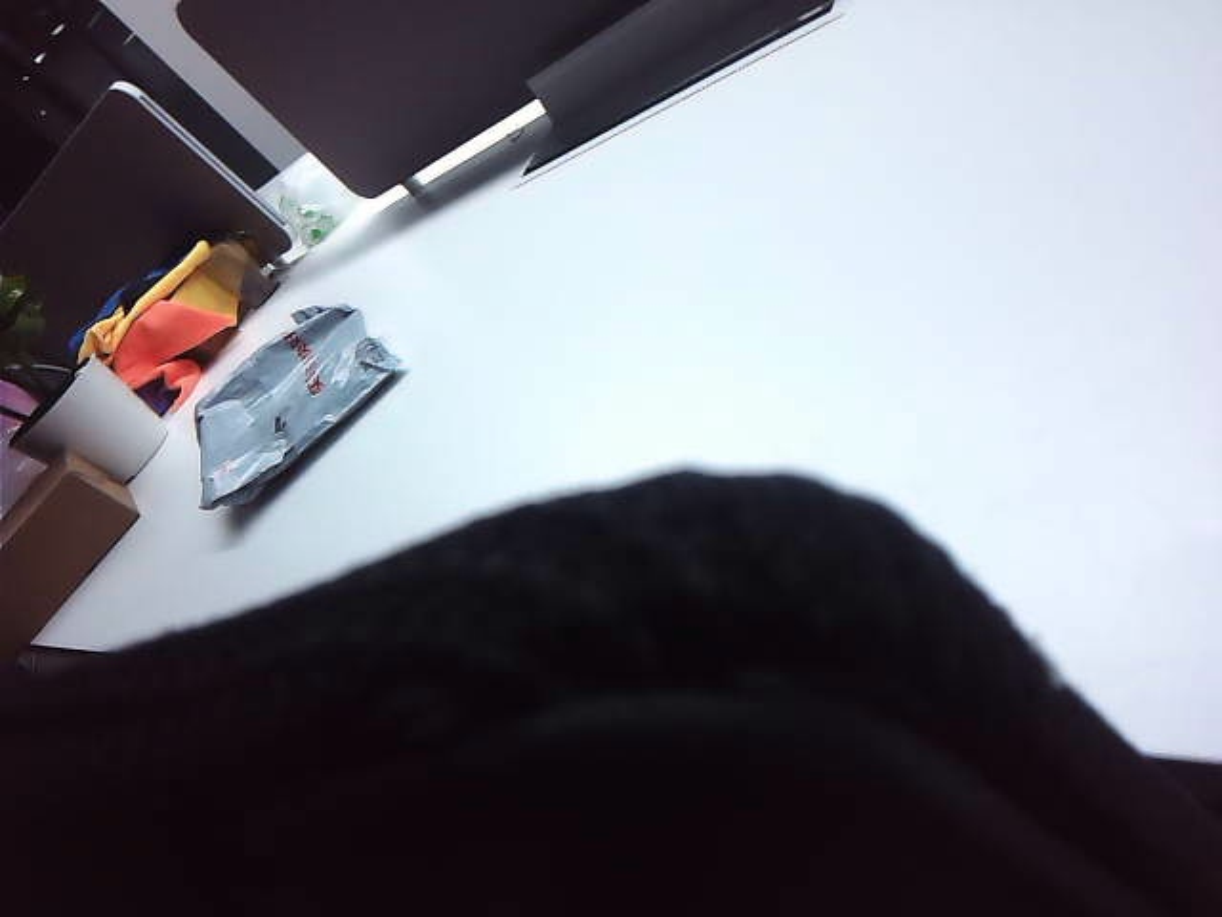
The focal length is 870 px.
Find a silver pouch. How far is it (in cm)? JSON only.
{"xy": [289, 400], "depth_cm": 86.5}
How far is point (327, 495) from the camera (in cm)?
72.4
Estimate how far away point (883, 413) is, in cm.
38.4
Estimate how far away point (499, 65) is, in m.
1.04
